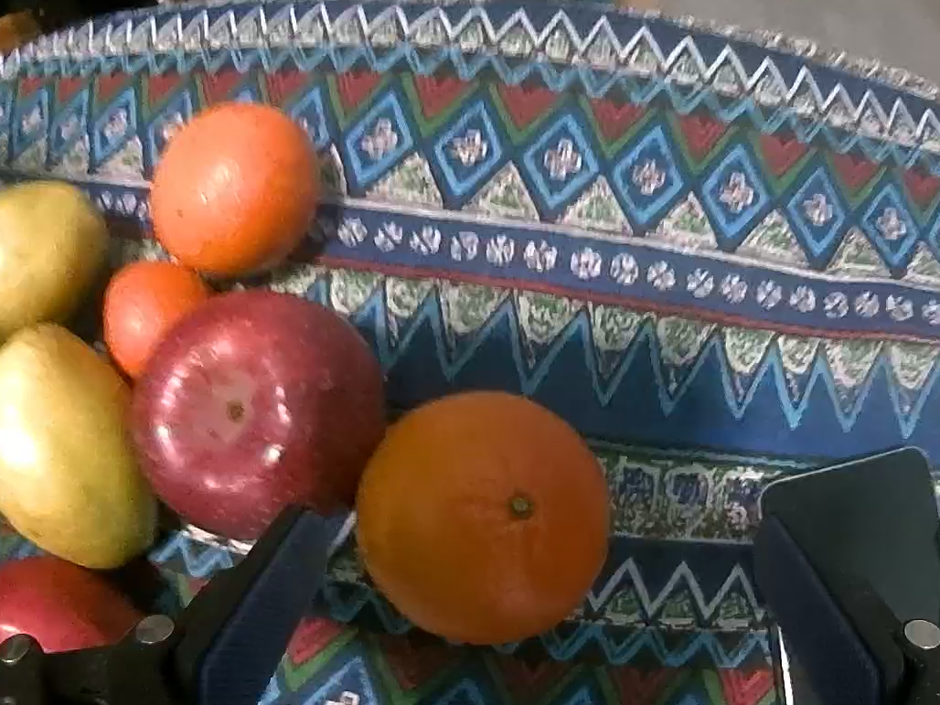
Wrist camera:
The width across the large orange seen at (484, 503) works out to 2.4 inches.
